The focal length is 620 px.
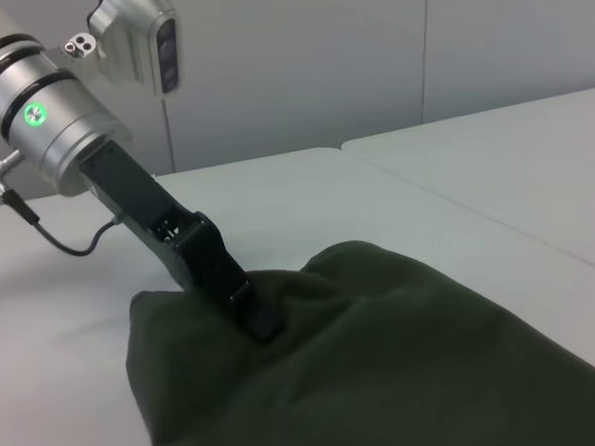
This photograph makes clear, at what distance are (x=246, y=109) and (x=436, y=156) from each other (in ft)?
0.933

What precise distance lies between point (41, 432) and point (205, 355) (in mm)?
101

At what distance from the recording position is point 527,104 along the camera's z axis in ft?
3.309

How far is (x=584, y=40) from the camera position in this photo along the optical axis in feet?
3.416

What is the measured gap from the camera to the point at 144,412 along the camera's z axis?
0.359 metres

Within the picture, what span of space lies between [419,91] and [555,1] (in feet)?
0.843

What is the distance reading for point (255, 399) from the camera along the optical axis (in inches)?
14.00

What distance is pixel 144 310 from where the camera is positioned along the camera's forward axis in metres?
0.434

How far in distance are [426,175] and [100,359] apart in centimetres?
44.2

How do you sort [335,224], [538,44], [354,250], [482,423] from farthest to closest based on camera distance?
1. [538,44]
2. [335,224]
3. [354,250]
4. [482,423]

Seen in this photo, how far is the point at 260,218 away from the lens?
63.8 cm

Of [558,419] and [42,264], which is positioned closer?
[558,419]

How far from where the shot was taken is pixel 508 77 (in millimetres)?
1030

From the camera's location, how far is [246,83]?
0.890m

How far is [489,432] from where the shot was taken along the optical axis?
324 mm

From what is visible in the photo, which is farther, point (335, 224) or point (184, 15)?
point (184, 15)

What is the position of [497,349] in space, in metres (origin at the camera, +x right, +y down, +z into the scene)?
(0.124, 0.078, 0.386)

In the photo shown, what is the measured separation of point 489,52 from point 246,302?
0.765m

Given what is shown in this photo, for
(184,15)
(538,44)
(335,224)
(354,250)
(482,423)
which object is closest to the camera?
(482,423)

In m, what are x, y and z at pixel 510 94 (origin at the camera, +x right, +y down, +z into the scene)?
(0.351, -0.213, 1.041)

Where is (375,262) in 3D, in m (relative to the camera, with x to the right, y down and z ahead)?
(0.060, 0.031, 0.480)

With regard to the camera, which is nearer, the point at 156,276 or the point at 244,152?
the point at 156,276

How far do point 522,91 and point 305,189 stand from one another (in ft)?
1.733
